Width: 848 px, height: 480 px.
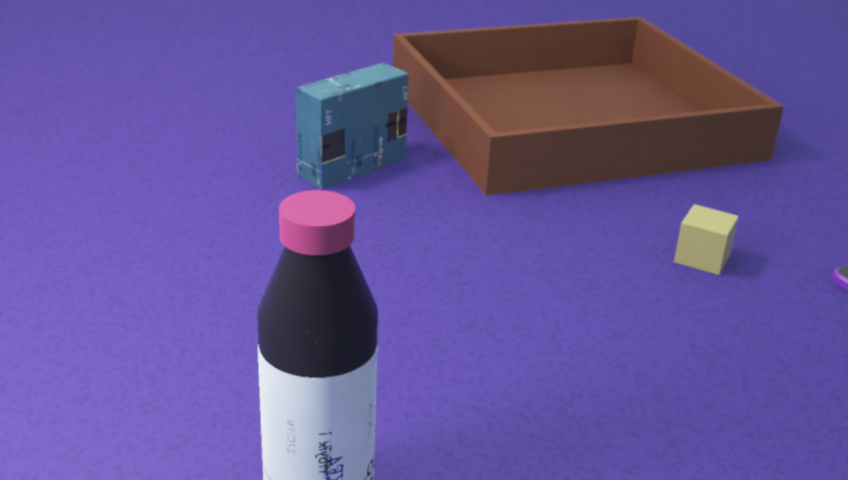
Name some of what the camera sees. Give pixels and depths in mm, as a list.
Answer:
- box (351,124): 779 mm
- tray (580,91): 972 mm

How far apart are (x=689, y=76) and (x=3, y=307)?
61.7 cm

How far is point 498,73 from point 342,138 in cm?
27.1

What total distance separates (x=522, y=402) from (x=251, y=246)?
9.12 inches

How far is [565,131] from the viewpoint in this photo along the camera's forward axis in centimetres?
78.3

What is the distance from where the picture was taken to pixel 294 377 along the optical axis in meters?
0.430

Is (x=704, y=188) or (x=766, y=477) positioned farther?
(x=704, y=188)

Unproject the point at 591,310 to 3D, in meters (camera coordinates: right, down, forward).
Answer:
(0.105, 0.044, 0.658)

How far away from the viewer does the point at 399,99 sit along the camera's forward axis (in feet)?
2.639

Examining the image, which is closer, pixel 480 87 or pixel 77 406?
pixel 77 406

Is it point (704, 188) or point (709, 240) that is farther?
point (704, 188)

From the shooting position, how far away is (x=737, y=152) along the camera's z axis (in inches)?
33.44

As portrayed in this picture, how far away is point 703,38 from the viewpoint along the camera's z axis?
1131 mm

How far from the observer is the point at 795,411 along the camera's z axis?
1.901ft

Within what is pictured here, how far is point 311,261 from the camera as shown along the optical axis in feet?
1.365

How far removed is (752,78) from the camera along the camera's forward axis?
103.1 centimetres

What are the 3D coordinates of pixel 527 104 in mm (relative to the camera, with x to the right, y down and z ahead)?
(93, -121, 939)

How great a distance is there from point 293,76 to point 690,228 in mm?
436
